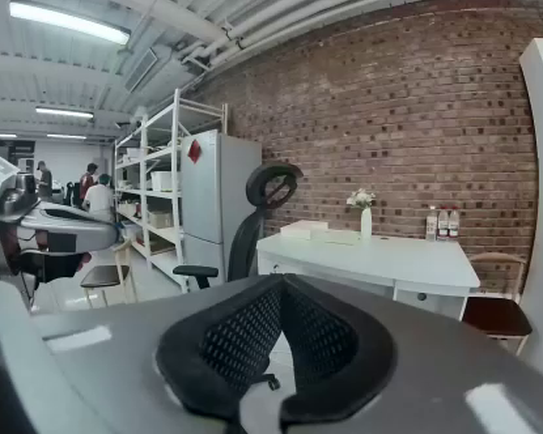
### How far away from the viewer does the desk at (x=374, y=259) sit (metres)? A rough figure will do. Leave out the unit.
1.0

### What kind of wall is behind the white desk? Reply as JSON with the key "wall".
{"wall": "brick"}

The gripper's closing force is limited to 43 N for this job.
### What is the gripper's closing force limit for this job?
43 N

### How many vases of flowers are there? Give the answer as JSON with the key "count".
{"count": 1}

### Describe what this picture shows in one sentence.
A wide-angle view of an indoor workspace with a white desk, a black office chair, a fridge and white shelving, with a black gripper in the foreground and people in the background at left.

